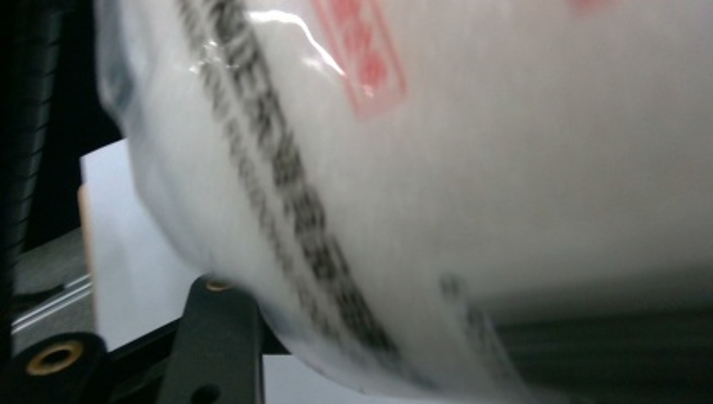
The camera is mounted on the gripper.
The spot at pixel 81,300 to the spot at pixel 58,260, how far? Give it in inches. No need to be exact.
~8 inches
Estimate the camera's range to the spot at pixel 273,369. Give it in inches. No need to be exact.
About 7 inches.
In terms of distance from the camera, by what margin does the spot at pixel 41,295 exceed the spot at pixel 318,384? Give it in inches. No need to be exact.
Roughly 36 inches farther from the camera.
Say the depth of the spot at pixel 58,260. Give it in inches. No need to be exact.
Its depth is about 46 inches.
